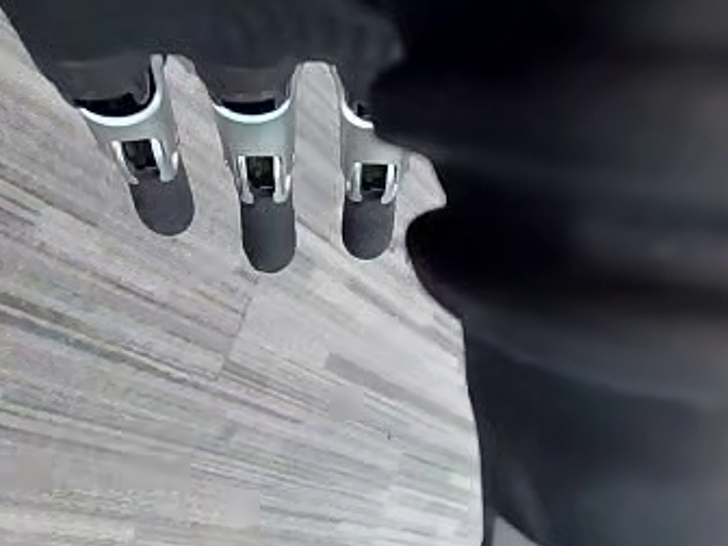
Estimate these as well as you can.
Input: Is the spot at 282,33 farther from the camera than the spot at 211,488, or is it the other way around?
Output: spot at 211,488
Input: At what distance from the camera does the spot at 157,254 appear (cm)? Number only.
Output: 72.7
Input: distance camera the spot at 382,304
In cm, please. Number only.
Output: 104.2
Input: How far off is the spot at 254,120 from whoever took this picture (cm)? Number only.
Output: 13.9
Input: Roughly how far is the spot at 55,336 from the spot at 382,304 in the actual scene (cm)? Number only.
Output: 51.7
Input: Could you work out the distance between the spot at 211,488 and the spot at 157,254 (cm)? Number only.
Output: 32.9
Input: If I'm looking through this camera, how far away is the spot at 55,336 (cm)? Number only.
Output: 65.3
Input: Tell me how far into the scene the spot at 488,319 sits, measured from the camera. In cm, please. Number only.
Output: 7.0
